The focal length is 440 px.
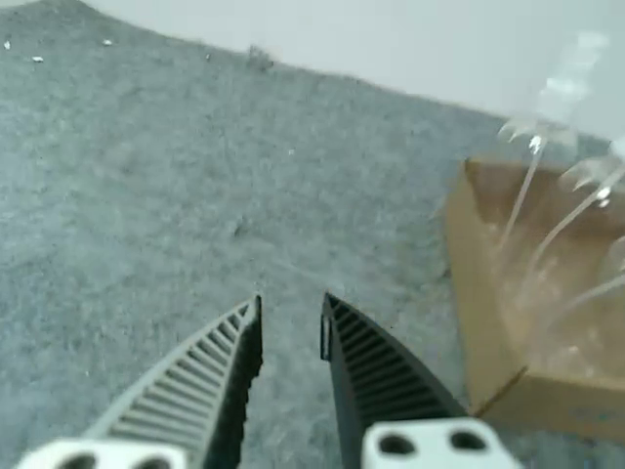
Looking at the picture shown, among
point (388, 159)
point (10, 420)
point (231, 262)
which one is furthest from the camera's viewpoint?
point (388, 159)

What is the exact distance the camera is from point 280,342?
0.842 feet

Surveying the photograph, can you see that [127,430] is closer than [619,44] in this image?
Yes

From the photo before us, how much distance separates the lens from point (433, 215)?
14.28 inches

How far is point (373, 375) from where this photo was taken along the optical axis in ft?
0.32

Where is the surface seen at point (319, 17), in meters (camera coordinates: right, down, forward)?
(0.010, -0.255, 0.506)

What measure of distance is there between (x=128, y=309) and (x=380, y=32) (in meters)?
0.41

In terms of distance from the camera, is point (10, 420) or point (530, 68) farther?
point (530, 68)

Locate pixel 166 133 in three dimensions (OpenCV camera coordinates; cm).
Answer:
(-13.1, -9.7, 40.1)

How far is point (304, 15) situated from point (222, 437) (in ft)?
1.69

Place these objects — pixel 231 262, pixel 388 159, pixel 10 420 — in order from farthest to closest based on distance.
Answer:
pixel 388 159 > pixel 231 262 > pixel 10 420

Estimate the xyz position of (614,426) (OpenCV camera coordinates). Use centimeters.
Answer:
(15.3, 9.3, 22.0)

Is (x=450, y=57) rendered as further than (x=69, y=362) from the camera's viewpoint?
Yes

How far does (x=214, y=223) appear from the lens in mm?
321

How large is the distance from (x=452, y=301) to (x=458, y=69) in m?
0.32

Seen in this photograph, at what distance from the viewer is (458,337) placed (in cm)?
27.8

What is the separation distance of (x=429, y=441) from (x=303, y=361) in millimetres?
180

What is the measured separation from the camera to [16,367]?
0.23 metres

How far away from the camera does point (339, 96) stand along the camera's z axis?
476 millimetres

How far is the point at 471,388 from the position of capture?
24.6 cm

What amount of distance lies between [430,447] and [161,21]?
62.2 centimetres

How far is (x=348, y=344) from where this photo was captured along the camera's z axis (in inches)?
4.33

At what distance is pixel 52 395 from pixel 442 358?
0.705ft
